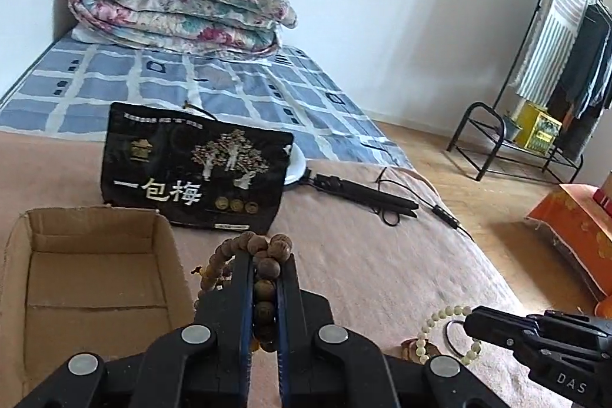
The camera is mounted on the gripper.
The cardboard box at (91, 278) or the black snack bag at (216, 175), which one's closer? cardboard box
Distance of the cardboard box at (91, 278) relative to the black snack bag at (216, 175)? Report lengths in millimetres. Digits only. 199
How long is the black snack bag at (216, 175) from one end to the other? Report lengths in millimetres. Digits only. 231
